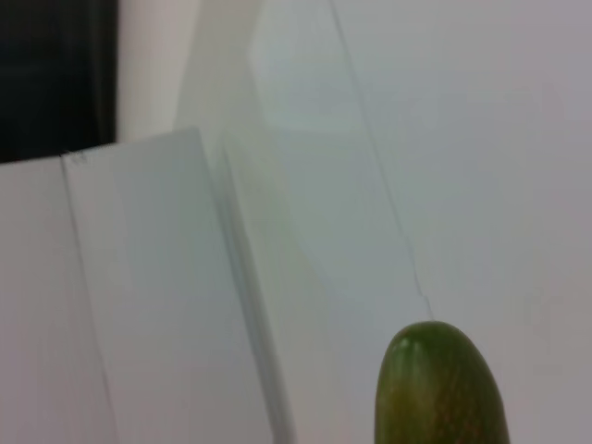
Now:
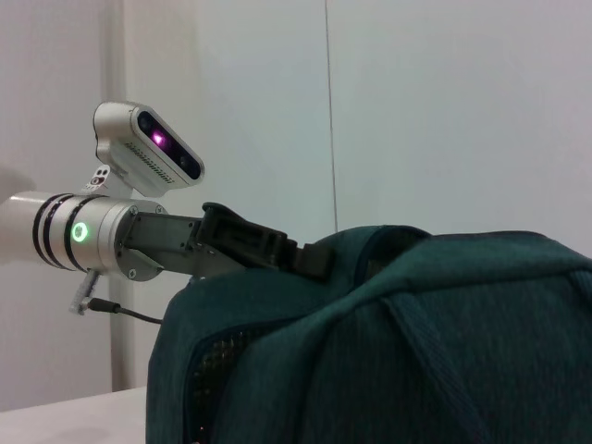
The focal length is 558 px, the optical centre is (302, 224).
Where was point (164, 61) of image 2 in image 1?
[279, 253]
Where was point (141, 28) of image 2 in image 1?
[256, 220]
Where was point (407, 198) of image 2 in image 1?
out of view
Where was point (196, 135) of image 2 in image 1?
[321, 329]
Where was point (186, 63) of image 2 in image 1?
[296, 257]
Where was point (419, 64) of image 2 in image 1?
[515, 288]
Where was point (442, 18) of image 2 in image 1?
[525, 238]
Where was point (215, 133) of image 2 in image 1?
[336, 330]
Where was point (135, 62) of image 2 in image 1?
[258, 251]
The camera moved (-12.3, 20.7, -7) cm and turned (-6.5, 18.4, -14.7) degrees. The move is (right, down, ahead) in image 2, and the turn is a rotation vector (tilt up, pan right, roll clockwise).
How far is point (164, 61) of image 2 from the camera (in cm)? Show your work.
Match in image 1: (279, 253)
Lens distortion: small
Without the rotation = (279, 253) rotated by (6.5, -18.4, 14.7) degrees = (93, 158)
Parallax in y = 158 - 61 = 97 px
Pixels from centre = 158 - 224 = -66 px
Depth = (focal length * move down - pixels from centre * move ahead) / parallax = (558 * 20.7 - (-66) * (-7)) / 97 = (11550.6 - 462) / 97 = 11088.6 / 97 = 114.3 cm
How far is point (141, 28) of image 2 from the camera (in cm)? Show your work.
Match in image 1: (256, 220)
Lens distortion: small
Without the rotation = (256, 220) rotated by (6.5, -18.4, 14.7) degrees = (76, 116)
Parallax in y = 116 - 28 = 88 px
Pixels from centre = 116 - 224 = -108 px
Depth = (focal length * move down - pixels from centre * move ahead) / parallax = (558 * 20.7 - (-108) * (-7)) / 88 = (11550.6 - 756) / 88 = 10794.6 / 88 = 122.7 cm
